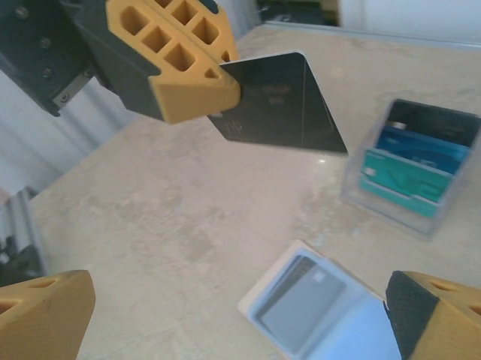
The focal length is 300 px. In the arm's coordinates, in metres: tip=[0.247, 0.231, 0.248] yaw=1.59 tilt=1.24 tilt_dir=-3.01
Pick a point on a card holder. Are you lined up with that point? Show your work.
Card holder: at (409, 166)
Where the gripper would land if it went straight down: below the picture
Gap right in the picture ≈ 0.128 m
Gap up in the picture ≈ 0.182 m
Picture right, in the arm's axes = (cos(yaw), sin(yaw)) = (cos(1.59), sin(1.59)) = (-0.019, 1.000)
Picture up, in the arm's axes = (-sin(yaw), cos(yaw)) = (-1.000, -0.019)
Move = gap right × picture right + gap up × picture up = 0.128 × (-0.019, 1.000) + 0.182 × (-1.000, -0.019) = (-0.184, 0.125) m
New position = tip + move = (0.247, 0.231) + (-0.184, 0.125) = (0.063, 0.356) m
Length of the move = √((-0.184)² + 0.125²) = 0.222 m
Lined up (within 0.02 m)? 0.222 ≥ 0.02, so no
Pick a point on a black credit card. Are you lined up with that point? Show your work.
Black credit card: at (278, 112)
Where the gripper would land if it went straight down: below the picture
Gap right in the picture ≈ 0.020 m
Gap up in the picture ≈ 0.071 m
Picture right, in the arm's axes = (cos(yaw), sin(yaw)) = (cos(1.59), sin(1.59)) = (-0.019, 1.000)
Picture up, in the arm's axes = (-sin(yaw), cos(yaw)) = (-1.000, -0.019)
Move = gap right × picture right + gap up × picture up = 0.020 × (-0.019, 1.000) + 0.071 × (-1.000, -0.019) = (-0.071, 0.019) m
New position = tip + move = (0.247, 0.231) + (-0.071, 0.019) = (0.176, 0.250) m
Length of the move = √((-0.071)² + 0.019²) = 0.073 m
Lined up (within 0.02 m)? 0.073 ≥ 0.02, so no
